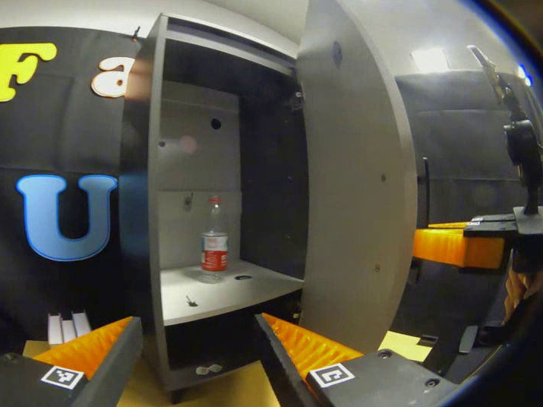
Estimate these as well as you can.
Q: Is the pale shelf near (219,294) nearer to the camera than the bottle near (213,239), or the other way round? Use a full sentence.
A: Depth-wise, of the bottle near (213,239) and the pale shelf near (219,294), the nearer is the pale shelf.
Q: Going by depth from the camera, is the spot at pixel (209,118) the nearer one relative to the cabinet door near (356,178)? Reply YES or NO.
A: NO.
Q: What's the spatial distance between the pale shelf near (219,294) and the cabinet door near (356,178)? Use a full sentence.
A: Measured point to point, the pale shelf near (219,294) and the cabinet door near (356,178) are 0.390 m apart.
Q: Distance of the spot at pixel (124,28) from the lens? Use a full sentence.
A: The spot at pixel (124,28) appears at a camera distance of 0.692 m.
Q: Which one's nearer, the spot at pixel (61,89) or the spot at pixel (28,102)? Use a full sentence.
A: Between the spot at pixel (61,89) and the spot at pixel (28,102), the one closer to the camera is the spot at pixel (28,102).
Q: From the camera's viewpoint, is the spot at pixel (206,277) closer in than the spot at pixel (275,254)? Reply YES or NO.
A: YES.
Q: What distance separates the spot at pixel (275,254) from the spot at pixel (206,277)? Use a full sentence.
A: The distance of the spot at pixel (275,254) from the spot at pixel (206,277) is about 0.206 m.
